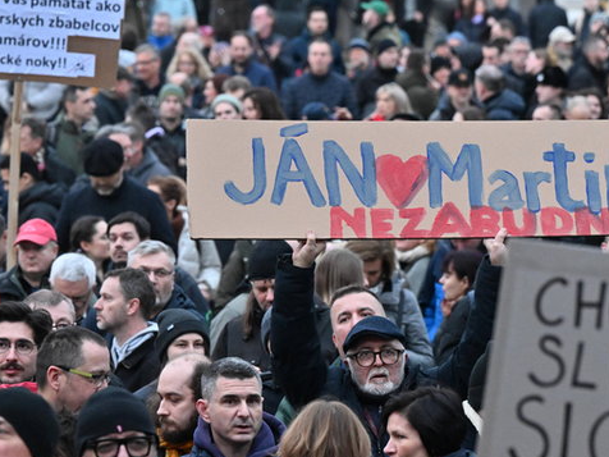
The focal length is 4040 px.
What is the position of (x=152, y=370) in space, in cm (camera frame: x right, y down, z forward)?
(-63, 59, 1677)

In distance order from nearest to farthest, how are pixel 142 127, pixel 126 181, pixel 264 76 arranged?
pixel 126 181 < pixel 142 127 < pixel 264 76

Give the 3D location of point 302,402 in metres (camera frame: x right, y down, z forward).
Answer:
(-0.01, 0.65, 15.03)

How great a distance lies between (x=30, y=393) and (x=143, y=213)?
35.0ft

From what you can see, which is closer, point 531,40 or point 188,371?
point 188,371

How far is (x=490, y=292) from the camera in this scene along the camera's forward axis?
14.8 meters

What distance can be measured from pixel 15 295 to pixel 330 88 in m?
14.3

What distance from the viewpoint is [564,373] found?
29.9ft

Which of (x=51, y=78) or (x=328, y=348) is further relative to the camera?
(x=51, y=78)

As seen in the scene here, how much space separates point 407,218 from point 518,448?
21.4 feet

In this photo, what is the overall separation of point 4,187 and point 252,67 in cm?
1011

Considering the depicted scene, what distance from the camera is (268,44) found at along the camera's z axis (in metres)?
40.0

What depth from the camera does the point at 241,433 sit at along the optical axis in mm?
13453

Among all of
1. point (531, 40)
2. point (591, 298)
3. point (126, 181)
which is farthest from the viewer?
point (531, 40)

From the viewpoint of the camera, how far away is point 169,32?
40.5 m

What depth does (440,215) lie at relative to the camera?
15.5 metres

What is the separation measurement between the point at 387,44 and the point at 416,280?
13755 mm

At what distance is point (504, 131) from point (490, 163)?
145mm

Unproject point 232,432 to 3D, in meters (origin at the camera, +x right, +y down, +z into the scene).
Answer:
(-0.24, 0.68, 13.43)

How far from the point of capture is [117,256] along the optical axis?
20.0m

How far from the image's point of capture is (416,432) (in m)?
12.8

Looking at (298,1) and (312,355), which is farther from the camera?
(298,1)

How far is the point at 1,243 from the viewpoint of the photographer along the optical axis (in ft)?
67.4
